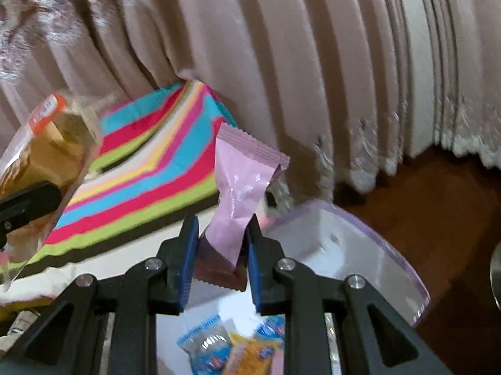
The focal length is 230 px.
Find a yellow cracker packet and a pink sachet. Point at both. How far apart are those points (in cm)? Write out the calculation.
Yellow cracker packet: at (244, 357), depth: about 23.5 cm
Pink sachet: at (248, 165), depth: about 11.1 cm
Difference in the image plane: about 26.7 cm
Depth difference = 23.5 - 11.1 = 12.4 cm
Total distance = sqrt(difference in the image plane^2 + depth difference^2) = sqrt(26.7^2 + 12.4^2) = 29.4 cm
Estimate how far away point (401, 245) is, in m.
0.704
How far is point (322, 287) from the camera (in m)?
0.068
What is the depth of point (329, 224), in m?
0.318
